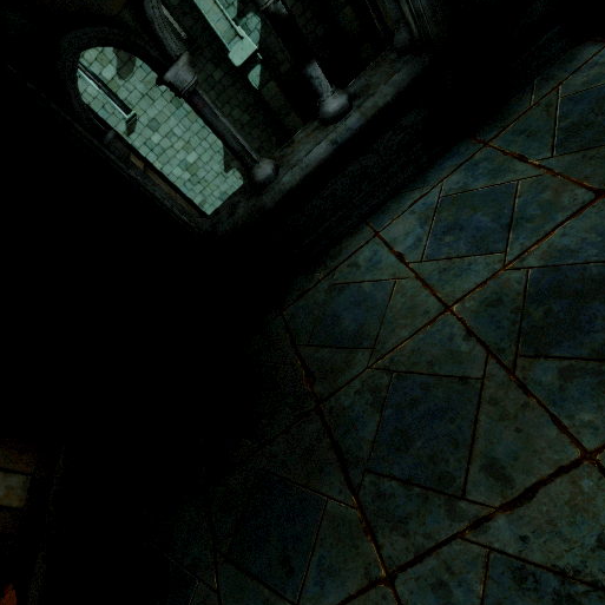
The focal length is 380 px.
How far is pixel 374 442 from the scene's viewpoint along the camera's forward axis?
8.98 feet

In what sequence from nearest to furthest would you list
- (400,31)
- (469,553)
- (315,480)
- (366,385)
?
(469,553), (315,480), (366,385), (400,31)

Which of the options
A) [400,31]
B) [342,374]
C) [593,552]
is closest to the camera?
[593,552]

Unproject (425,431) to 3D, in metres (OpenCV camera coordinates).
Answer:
(0.87, 0.91, 2.56)

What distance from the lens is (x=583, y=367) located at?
2190 millimetres

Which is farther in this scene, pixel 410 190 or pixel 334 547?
pixel 410 190

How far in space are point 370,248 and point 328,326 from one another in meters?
0.97

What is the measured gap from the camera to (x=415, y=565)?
214 centimetres

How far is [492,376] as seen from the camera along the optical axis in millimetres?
2485

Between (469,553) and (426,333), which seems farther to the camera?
(426,333)

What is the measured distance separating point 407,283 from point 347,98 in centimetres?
191

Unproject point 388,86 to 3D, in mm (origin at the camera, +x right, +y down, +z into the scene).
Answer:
(818, -2006, 3629)

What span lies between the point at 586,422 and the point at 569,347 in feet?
1.61

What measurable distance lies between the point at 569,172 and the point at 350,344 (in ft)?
7.45

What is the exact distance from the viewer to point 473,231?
10.8ft

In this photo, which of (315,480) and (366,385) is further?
(366,385)

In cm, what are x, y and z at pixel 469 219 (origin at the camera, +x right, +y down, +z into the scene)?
(152, -73, 338)

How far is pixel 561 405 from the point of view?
2.14 metres

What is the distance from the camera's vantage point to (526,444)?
7.03 feet

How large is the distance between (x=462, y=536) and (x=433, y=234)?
2.51m

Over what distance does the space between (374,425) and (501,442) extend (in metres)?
0.90

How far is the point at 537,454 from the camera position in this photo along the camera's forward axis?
208cm

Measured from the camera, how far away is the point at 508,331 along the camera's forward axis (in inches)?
102
